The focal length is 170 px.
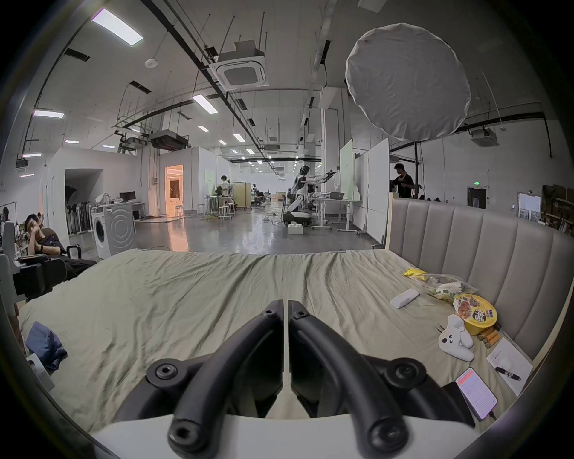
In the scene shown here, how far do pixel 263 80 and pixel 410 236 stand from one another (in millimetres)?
3764

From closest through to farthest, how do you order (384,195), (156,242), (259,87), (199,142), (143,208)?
(384,195)
(156,242)
(259,87)
(143,208)
(199,142)

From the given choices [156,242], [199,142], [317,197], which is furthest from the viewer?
[199,142]

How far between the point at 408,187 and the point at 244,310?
4.089m

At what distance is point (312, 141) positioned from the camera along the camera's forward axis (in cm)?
668.0

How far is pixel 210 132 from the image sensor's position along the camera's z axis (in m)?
6.388

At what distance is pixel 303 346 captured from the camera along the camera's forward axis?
70mm

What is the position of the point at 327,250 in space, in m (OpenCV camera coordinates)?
(0.616, 0.317, 2.560)

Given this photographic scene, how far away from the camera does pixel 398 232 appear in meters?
0.884

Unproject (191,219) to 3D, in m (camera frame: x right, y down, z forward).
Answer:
(-3.418, -0.355, 5.442)

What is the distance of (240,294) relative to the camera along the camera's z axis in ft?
1.899

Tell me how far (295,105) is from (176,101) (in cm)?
441.7

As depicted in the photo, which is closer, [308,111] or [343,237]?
[343,237]

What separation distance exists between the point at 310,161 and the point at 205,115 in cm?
493.6

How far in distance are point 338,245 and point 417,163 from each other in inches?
75.51

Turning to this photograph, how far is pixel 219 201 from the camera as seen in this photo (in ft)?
20.014

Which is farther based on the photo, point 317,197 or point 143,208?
point 143,208

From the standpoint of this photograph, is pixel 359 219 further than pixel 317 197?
No

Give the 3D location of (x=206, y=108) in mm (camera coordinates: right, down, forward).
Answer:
(-2258, -3412, 3609)

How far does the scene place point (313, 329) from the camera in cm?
7.3

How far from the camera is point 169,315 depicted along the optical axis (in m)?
0.411

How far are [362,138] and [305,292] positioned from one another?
6.919 meters

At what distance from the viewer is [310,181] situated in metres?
4.006
